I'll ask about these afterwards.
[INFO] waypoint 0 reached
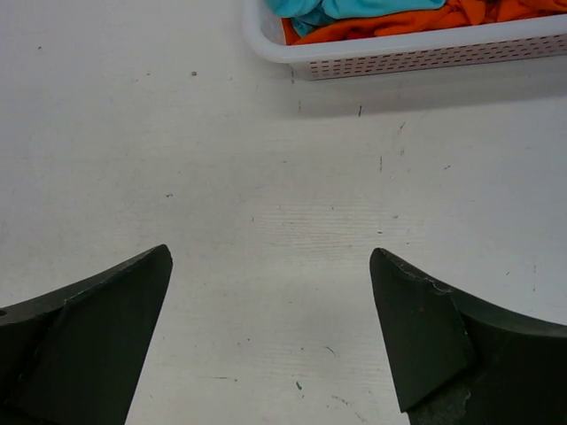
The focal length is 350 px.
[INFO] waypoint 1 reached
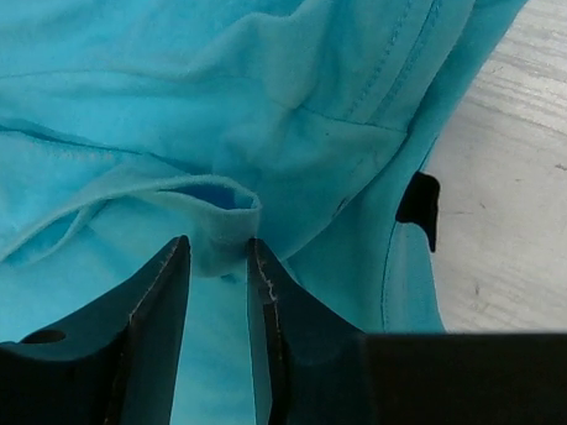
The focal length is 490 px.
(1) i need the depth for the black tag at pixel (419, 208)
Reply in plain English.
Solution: Its depth is about 5.8 inches.
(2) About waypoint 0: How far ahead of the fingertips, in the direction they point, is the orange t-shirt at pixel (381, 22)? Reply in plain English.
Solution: Approximately 8.5 inches.
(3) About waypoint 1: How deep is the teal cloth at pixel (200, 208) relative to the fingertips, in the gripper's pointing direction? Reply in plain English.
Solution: 0.7 inches forward.
